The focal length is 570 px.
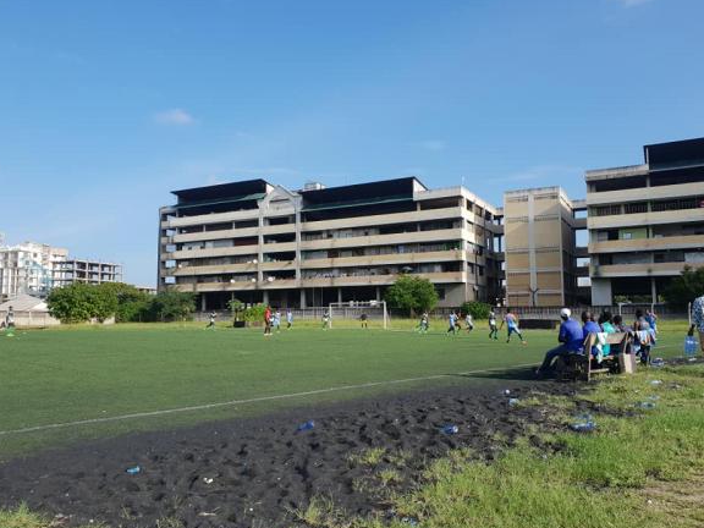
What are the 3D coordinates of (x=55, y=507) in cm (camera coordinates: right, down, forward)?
(-224, 184, 426)

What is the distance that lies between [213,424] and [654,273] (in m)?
63.1

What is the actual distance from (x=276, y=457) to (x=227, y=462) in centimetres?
47

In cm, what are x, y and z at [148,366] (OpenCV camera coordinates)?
(-580, 291, 1609)

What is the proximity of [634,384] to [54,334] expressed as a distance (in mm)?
42688

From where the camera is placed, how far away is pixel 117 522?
3.96m

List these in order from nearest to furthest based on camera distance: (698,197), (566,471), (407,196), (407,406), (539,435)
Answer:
1. (566,471)
2. (539,435)
3. (407,406)
4. (698,197)
5. (407,196)

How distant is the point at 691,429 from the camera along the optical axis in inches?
243

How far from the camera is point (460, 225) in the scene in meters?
73.6

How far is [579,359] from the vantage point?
11.4 m

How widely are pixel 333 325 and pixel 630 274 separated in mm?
32964

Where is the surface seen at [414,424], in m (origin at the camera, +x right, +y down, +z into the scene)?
(0.77, 1.96, 6.91)

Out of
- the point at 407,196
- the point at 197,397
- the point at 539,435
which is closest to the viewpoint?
the point at 539,435

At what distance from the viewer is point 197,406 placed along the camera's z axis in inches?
360

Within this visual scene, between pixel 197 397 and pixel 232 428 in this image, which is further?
pixel 197 397

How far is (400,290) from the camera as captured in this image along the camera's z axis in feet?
220

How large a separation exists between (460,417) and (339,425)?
162 cm

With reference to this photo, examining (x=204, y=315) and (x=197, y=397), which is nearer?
(x=197, y=397)

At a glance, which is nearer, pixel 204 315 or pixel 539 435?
pixel 539 435

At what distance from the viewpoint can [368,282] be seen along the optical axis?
77085 millimetres

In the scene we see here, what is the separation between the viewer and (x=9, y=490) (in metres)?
4.76

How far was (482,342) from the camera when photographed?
2666 centimetres

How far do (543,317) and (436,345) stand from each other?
1216 inches
